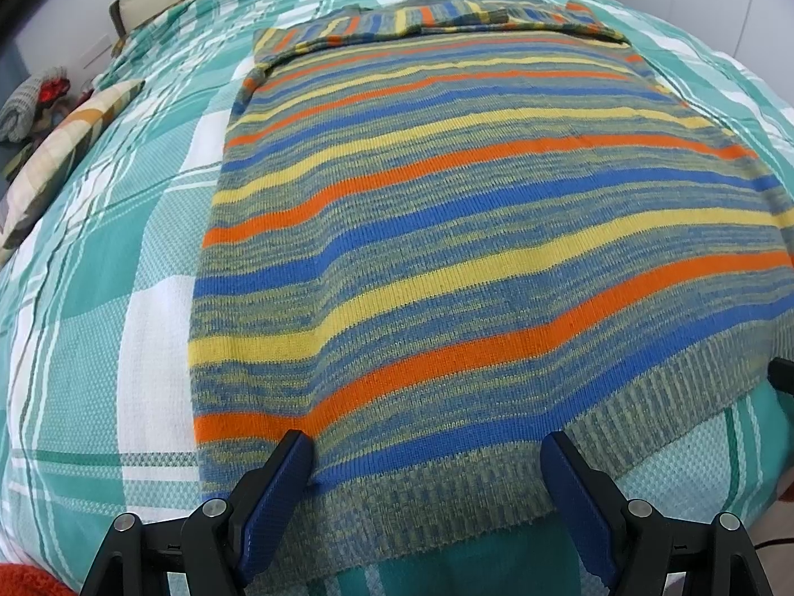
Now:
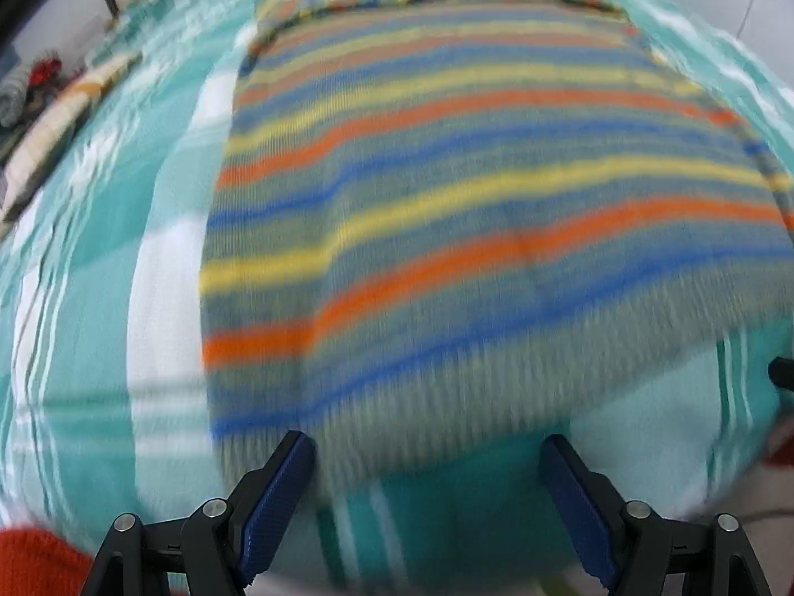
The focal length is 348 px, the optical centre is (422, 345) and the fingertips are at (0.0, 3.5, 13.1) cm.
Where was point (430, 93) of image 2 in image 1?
[428, 140]
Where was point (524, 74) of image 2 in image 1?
[527, 116]
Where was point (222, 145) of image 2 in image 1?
[212, 190]
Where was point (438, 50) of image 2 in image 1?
[436, 89]
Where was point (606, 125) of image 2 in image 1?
[613, 171]
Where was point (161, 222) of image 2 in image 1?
[150, 272]
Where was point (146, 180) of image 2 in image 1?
[138, 223]
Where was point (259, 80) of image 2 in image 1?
[252, 119]
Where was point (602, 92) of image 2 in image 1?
[608, 134]
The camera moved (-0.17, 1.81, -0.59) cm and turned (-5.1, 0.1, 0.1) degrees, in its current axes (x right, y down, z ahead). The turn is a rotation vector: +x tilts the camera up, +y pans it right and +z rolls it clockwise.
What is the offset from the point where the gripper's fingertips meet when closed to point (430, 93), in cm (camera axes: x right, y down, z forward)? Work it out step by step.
Same point in image 1: (428, 140)
Lens distortion: too large to triangulate
Depth by eye ≈ 15.3 cm
Right of the camera ≈ 0.4 cm
Down from the camera ≈ -13.7 cm
Offset = (right, down, depth) - fingertips = (0.4, -13.7, 15.3) - (0.0, 3.5, 13.1) = (0.4, -17.2, 2.2) cm
Between the fingers? no
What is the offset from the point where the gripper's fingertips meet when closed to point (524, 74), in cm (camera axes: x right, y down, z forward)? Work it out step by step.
Same point in image 1: (527, 116)
Lens distortion: too large to triangulate
Depth by eye ≈ 15.8 cm
Right of the camera ≈ 6.2 cm
Down from the camera ≈ -16.6 cm
Offset = (right, down, depth) - fingertips = (6.2, -16.6, 15.8) - (0.0, 3.5, 13.1) = (6.2, -20.1, 2.7) cm
Between the fingers? no
